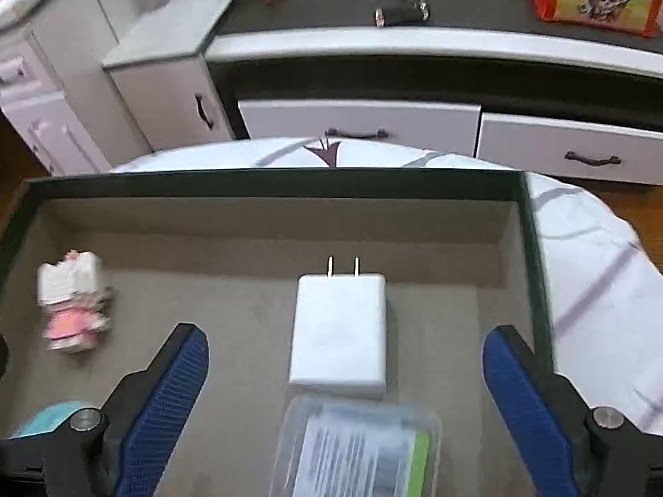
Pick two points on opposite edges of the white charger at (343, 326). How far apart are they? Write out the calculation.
Physical span: about 3.9 cm
Edges: (294, 324), (385, 329)
Apparent span = sqrt((385 - 294)^2 + (329 - 324)^2) = 91 px
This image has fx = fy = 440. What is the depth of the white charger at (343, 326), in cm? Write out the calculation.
Depth = focal length * physical span / apparent span = 440 * 3.9 / 91 = 18.9 cm
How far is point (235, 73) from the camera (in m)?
0.99
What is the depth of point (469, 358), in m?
0.19
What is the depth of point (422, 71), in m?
0.92
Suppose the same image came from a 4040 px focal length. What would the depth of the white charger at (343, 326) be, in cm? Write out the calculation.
Depth = focal length * physical span / apparent span = 4040 * 3.9 / 91 = 173.1 cm
